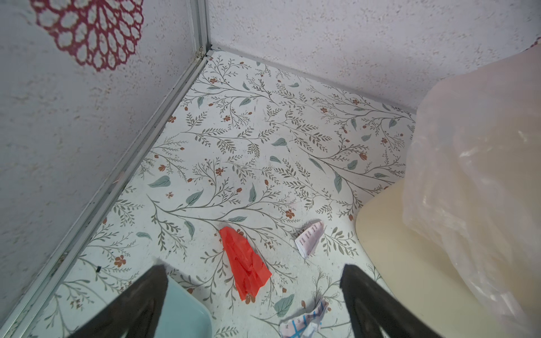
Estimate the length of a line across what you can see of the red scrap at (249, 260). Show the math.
Real size ≈ 4.2 cm
Opposite edges: (231, 267), (260, 257)
Size in the image = sqrt((260 - 231)^2 + (267 - 257)^2) = 31 px
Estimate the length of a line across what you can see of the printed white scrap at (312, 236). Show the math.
Real size ≈ 5.8 cm
Opposite edges: (299, 251), (324, 225)
Size in the image = sqrt((324 - 299)^2 + (251 - 225)^2) = 36 px
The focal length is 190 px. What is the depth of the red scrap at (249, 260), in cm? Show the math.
Depth = focal length * real size / size in the image = 190 * 4.2 / 31 = 25.7 cm
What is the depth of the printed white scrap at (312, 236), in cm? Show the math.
Depth = focal length * real size / size in the image = 190 * 5.8 / 36 = 30.6 cm
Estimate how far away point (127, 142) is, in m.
0.379
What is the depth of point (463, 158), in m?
0.120
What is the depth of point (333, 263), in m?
0.289
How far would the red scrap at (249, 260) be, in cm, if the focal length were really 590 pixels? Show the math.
Depth = focal length * real size / size in the image = 590 * 4.2 / 31 = 79.9 cm
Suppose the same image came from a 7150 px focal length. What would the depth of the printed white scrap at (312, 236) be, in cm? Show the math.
Depth = focal length * real size / size in the image = 7150 * 5.8 / 36 = 1151.9 cm
